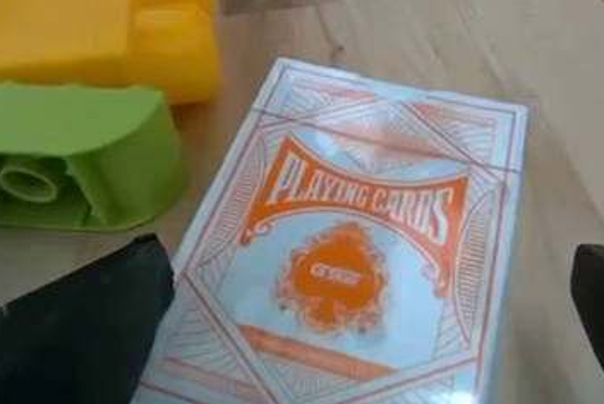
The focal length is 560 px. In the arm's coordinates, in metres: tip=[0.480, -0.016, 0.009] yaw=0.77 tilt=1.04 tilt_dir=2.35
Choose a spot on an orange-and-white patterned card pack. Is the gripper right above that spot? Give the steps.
Orange-and-white patterned card pack: at (321, 365)
Where the gripper would land: (370, 289)
Offset right in the picture ~ -0.011 m
Offset up in the picture ~ -0.016 m
Picture right, in the arm's axes = (cos(yaw), sin(yaw)) = (cos(0.77), sin(0.77)) = (0.718, 0.696)
Picture up, in the arm's axes = (-sin(yaw), cos(yaw)) = (-0.696, 0.718)
Move = offset right * picture right + offset up * picture up = -0.011 * (0.718, 0.696) + (-0.016) * (-0.696, 0.718) = (0.003, -0.019) m
Goal = tip + move = (0.480, -0.016) + (0.003, -0.019) = (0.483, -0.035) m
Length of the move = sqrt(0.003**2 + (-0.019)**2) = 0.019 m
Lined up (within 0.02 m)? 0.019 < 0.02, so yes
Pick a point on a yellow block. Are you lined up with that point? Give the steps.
Yellow block: at (100, 6)
Where the gripper would land: (370, 289)
Offset right in the picture ~ -0.068 m
Offset up in the picture ~ 0.070 m
Picture right, in the arm's axes = (cos(yaw), sin(yaw)) = (cos(0.77), sin(0.77)) = (0.718, 0.696)
Picture up, in the arm's axes = (-sin(yaw), cos(yaw)) = (-0.696, 0.718)
Move = offset right * picture right + offset up * picture up = -0.068 * (0.718, 0.696) + 0.070 * (-0.696, 0.718) = (-0.098, 0.003) m
Goal = tip + move = (0.480, -0.016) + (-0.098, 0.003) = (0.382, -0.013) m
Length of the move = sqrt((-0.098)**2 + 0.003**2) = 0.098 m
Lined up (within 0.02 m)? 0.098 >= 0.02, so no
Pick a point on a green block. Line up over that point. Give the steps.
Green block: at (54, 157)
Where the gripper would land: (370, 289)
Offset right in the picture ~ -0.071 m
Offset up in the picture ~ 0.027 m
Picture right, in the arm's axes = (cos(yaw), sin(yaw)) = (cos(0.77), sin(0.77)) = (0.718, 0.696)
Picture up, in the arm's axes = (-sin(yaw), cos(yaw)) = (-0.696, 0.718)
Move = offset right * picture right + offset up * picture up = -0.071 * (0.718, 0.696) + 0.027 * (-0.696, 0.718) = (-0.070, -0.030) m
Goal = tip + move = (0.480, -0.016) + (-0.070, -0.030) = (0.410, -0.046) m
Length of the move = sqrt((-0.070)**2 + (-0.030)**2) = 0.076 m
Already lined up (within 0.02 m)? 0.076 >= 0.02, so no
